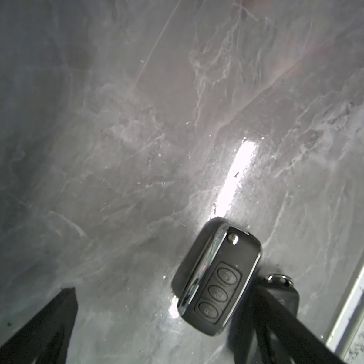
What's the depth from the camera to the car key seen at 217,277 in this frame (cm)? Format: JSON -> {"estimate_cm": 12.9}
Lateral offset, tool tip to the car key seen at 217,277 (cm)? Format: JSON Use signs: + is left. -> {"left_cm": -3.1}
